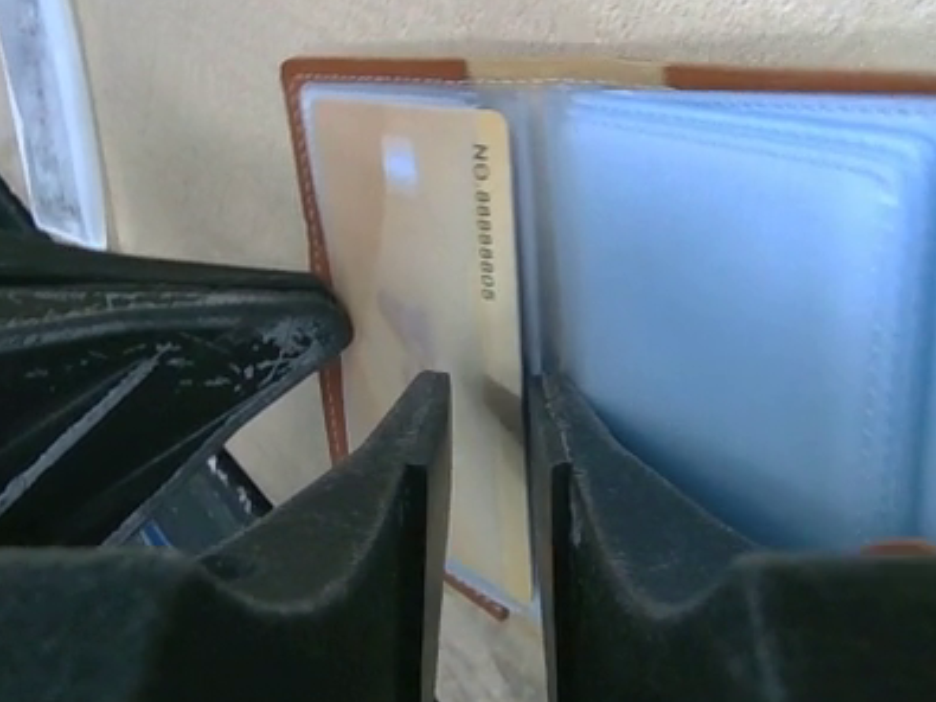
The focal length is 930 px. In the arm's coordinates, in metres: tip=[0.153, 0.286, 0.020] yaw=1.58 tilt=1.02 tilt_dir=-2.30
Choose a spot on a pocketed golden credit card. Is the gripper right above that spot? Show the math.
Pocketed golden credit card: at (411, 179)
Spot straight below the gripper: (518, 382)
Error right in the image ≈ -0.025 m
Error up in the image ≈ 0.031 m
Image right, in the arm's axes = (cos(yaw), sin(yaw)) = (cos(1.58), sin(1.58)) = (-0.009, 1.000)
Image up, in the arm's axes = (-sin(yaw), cos(yaw)) = (-1.000, -0.009)
Move = error right · image right + error up · image up = -0.025 · (-0.009, 1.000) + 0.031 · (-1.000, -0.009) = (-0.031, -0.025) m
Goal = tip + move = (0.153, 0.286) + (-0.031, -0.025) = (0.122, 0.261) m
Length of the move = √((-0.031)² + (-0.025)²) = 0.040 m
Lined up (within 0.02 m)? 0.040 ≥ 0.02, so no
